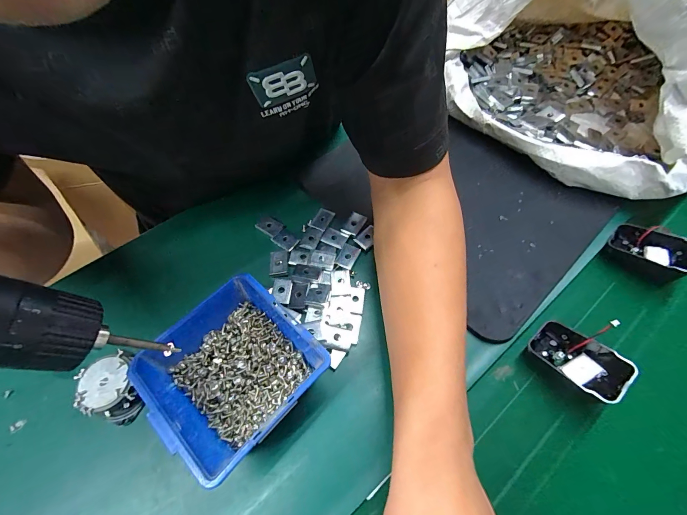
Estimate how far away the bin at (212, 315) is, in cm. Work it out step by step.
Edge pixels: (287, 314), (161, 440)
True size ≈ 14.6 cm
Size in pixels = √((287 - 161)² + (440 - 314)²) = 178 px
Focal length ≈ 320 px
Depth = focal length × true size / size in pixels = 320 × 14.6 / 178 = 26.2 cm
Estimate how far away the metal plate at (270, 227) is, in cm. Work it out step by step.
Edge pixels: (259, 219), (279, 233)
True size ≈ 2.8 cm
Size in pixels = √((279 - 259)² + (233 - 219)²) = 24 px
Depth = focal length × true size / size in pixels = 320 × 2.8 / 24 = 37.3 cm
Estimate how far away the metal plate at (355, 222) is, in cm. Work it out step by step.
Edge pixels: (361, 214), (345, 234)
True size ≈ 2.9 cm
Size in pixels = √((361 - 345)² + (234 - 214)²) = 26 px
Depth = focal length × true size / size in pixels = 320 × 2.9 / 26 = 35.7 cm
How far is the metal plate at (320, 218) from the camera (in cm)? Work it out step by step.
Edge pixels: (328, 210), (316, 229)
True size ≈ 2.6 cm
Size in pixels = √((328 - 316)² + (229 - 210)²) = 22 px
Depth = focal length × true size / size in pixels = 320 × 2.6 / 22 = 37.8 cm
